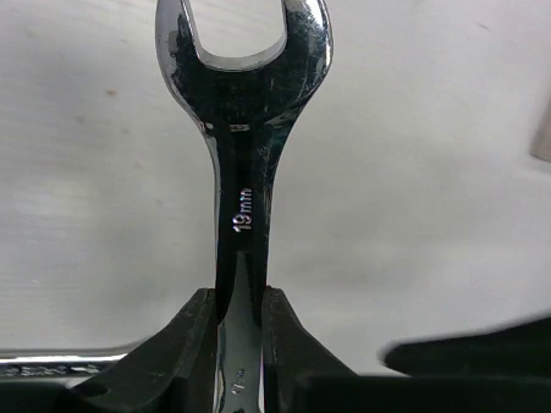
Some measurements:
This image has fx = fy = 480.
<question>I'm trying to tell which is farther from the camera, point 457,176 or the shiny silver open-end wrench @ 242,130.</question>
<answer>point 457,176</answer>
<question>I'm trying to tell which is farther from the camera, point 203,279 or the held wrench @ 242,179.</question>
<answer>point 203,279</answer>
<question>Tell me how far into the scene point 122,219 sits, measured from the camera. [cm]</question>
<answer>21.1 cm</answer>
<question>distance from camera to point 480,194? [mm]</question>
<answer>390 mm</answer>
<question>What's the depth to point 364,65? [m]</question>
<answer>0.268 m</answer>
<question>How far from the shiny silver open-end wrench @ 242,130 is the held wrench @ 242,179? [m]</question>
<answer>0.012 m</answer>
